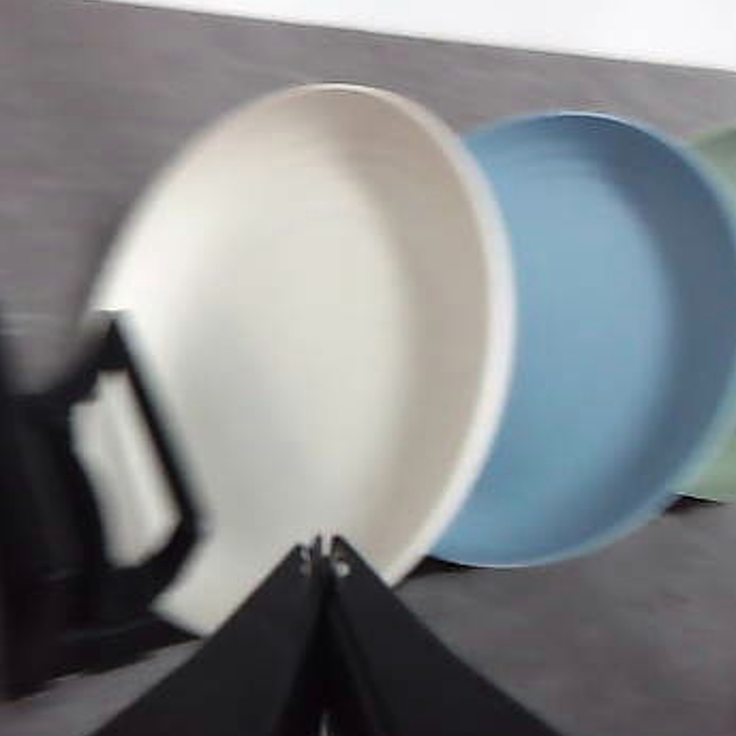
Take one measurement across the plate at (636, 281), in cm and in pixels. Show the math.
True span ≈ 18.2 cm
Opposite edges: (587, 550), (620, 121)
Span in pixels = √((620 − 587)² + (550 − 121)²) = 430 px
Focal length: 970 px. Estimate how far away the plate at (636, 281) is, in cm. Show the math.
Depth = focal length × true span ÷ span in pixels = 970 × 18.2 ÷ 430 = 41.1 cm
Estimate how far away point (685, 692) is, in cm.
45.1
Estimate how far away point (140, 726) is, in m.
0.083
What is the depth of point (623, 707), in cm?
43.4
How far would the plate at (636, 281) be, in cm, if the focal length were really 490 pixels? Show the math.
Depth = focal length × true span ÷ span in pixels = 490 × 18.2 ÷ 430 = 20.7 cm
